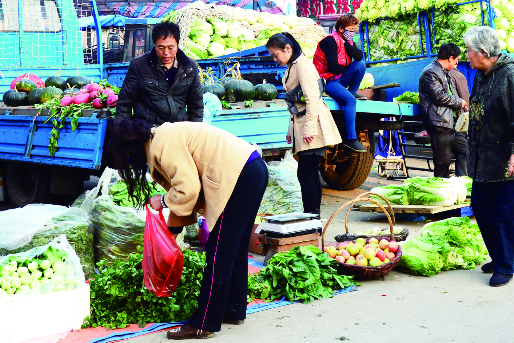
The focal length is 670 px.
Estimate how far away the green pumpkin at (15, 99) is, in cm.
763.7
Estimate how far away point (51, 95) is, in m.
7.305
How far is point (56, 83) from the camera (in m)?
8.039
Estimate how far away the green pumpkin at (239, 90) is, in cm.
725.8
